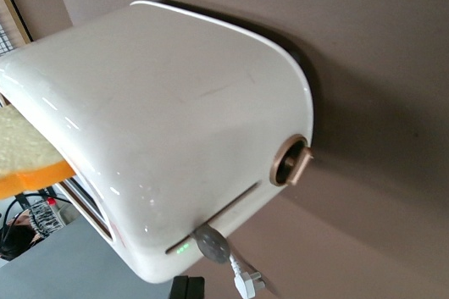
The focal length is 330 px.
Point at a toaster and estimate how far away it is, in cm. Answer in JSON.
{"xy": [177, 113], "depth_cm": 17.5}
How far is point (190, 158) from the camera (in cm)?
17.1
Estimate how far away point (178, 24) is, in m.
0.245
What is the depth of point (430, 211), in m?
0.216
